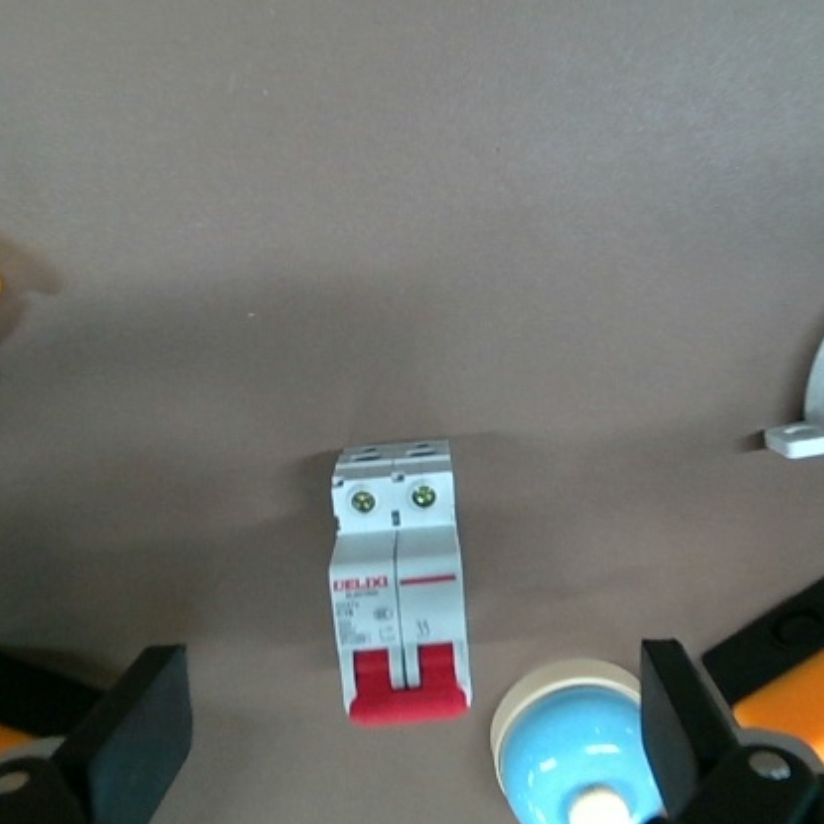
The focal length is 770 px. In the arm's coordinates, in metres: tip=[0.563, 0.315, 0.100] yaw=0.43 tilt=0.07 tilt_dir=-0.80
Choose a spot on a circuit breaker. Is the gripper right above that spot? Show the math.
Circuit breaker: at (400, 572)
Spot straight below the gripper: (419, 572)
Offset right in the picture ~ -0.005 m
Offset up in the picture ~ 0.000 m
Picture right, in the arm's axes = (cos(yaw), sin(yaw)) = (cos(0.43), sin(0.43)) = (0.909, 0.417)
Picture up, in the arm's axes = (-sin(yaw), cos(yaw)) = (-0.417, 0.909)
Move = offset right * picture right + offset up * picture up = -0.005 * (0.909, 0.417) + 0.000 * (-0.417, 0.909) = (-0.005, -0.002) m
New position = tip + move = (0.563, 0.315) + (-0.005, -0.002) = (0.558, 0.313) m
Length of the move = sqrt((-0.005)**2 + (-0.002)**2) = 0.005 m
Lined up (within 0.02 m)? 0.005 < 0.02, so yes
